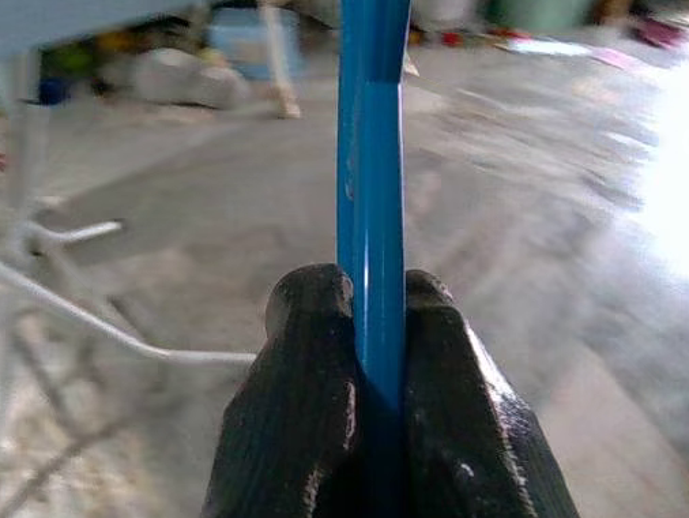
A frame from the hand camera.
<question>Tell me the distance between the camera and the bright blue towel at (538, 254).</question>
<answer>This photo doesn't show any bright blue towel.</answer>
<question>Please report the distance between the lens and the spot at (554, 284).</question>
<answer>The spot at (554, 284) has a depth from the camera of 118.7cm.</answer>
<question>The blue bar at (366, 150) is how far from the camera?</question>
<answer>The camera is separated from the blue bar at (366, 150) by 7.7cm.</answer>
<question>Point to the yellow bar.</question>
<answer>I can't tell, because I don't see any yellow bar.</answer>
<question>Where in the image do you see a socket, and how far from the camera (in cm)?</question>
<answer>No socket in view, so I can't say.</answer>
